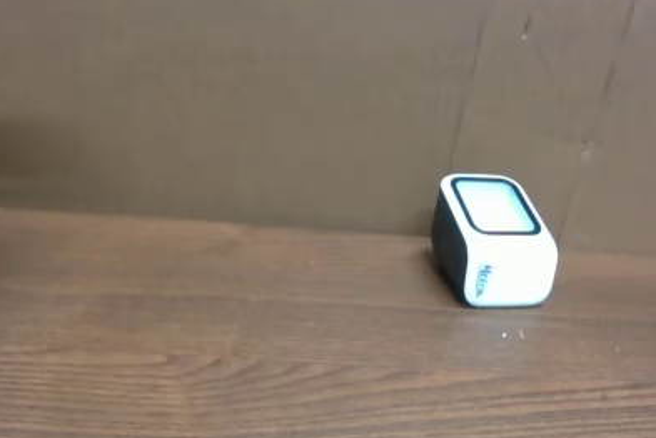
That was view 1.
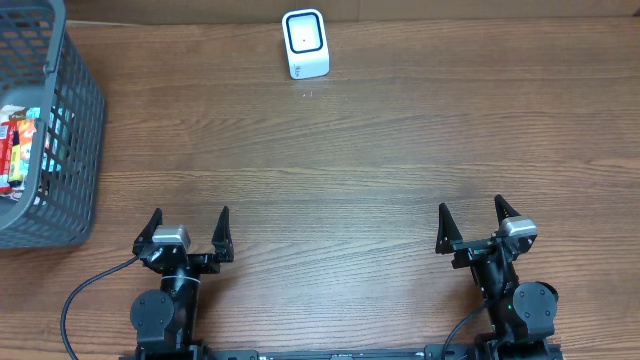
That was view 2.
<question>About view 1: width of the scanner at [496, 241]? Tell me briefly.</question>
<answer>Something like 12.0 centimetres.</answer>
